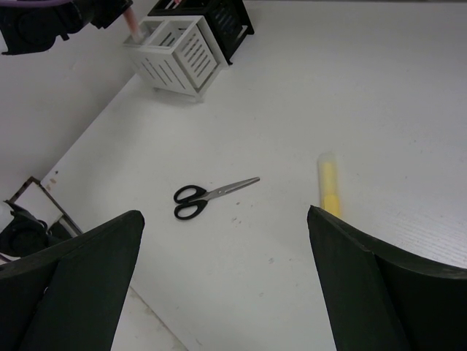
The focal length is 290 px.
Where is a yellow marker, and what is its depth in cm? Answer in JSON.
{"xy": [330, 190], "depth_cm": 40.0}
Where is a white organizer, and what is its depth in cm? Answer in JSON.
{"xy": [179, 58], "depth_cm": 54.4}
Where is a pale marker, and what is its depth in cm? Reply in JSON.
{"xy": [133, 25], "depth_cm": 56.9}
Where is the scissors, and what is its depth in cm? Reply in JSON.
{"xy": [217, 193], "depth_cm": 48.7}
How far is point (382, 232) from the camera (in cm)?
35.8
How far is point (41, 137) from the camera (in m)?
0.73
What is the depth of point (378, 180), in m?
0.39
